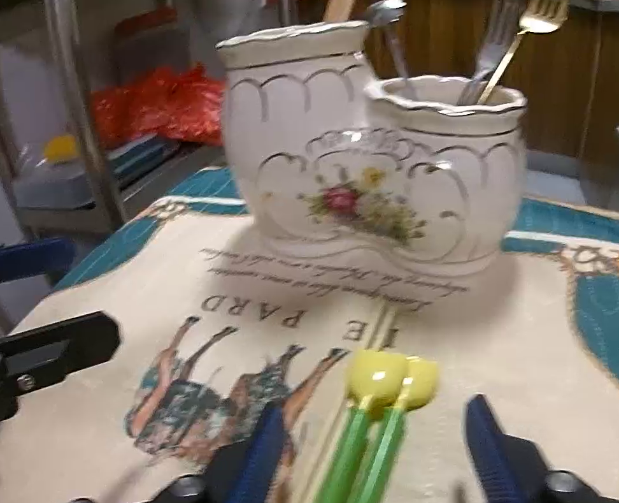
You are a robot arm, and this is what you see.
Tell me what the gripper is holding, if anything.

Nothing; it appears open and empty

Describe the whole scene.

A white ceramic double holder with a floral design and forks in it stands on a cream and teal printed surface. In front of it lie two utensils with green handles and yellow ends, beside a pair of thin pale sticks. Dark gripper parts show at the edges, and a metal rack with a red plastic bag is in the background.

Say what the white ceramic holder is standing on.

A table covered with a printed cloth

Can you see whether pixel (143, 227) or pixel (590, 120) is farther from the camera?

pixel (590, 120)

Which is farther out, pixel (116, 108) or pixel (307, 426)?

pixel (116, 108)

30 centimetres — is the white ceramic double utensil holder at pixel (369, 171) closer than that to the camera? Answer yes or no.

Yes

